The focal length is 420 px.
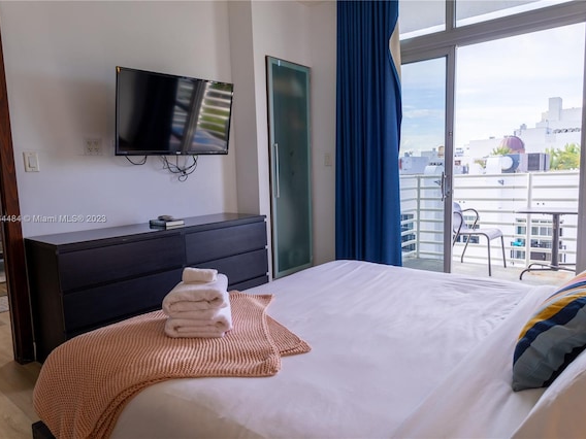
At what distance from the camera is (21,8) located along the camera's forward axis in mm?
2550

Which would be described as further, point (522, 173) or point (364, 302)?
point (522, 173)

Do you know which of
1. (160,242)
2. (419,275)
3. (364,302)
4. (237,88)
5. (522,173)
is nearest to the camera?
(364,302)

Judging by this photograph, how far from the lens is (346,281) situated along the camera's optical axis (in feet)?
7.04

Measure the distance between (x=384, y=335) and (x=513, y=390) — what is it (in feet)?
1.61

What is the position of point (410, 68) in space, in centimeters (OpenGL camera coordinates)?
(105, 136, -378)

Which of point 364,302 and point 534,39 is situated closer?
point 364,302

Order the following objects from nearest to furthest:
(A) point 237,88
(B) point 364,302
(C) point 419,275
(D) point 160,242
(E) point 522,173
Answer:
1. (B) point 364,302
2. (C) point 419,275
3. (D) point 160,242
4. (A) point 237,88
5. (E) point 522,173

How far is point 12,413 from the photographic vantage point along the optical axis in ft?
7.09

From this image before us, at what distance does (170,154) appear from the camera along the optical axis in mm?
3046

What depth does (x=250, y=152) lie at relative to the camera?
3.70 m

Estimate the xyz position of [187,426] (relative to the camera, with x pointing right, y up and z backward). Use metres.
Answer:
(-0.26, -0.51, -1.05)

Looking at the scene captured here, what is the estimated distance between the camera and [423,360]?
49.7 inches

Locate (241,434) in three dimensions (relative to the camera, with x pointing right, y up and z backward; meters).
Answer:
(-0.12, -0.49, -0.97)

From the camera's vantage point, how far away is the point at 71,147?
2.81 metres

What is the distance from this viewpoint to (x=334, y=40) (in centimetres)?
403

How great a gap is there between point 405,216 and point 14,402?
3.19 metres

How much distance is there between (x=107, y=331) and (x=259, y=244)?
1.94 meters

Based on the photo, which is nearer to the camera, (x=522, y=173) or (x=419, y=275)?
(x=419, y=275)

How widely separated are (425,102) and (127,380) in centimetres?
334

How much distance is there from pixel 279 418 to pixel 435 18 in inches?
143

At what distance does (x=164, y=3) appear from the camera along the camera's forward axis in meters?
3.24

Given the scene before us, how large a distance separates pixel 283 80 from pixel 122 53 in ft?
4.65
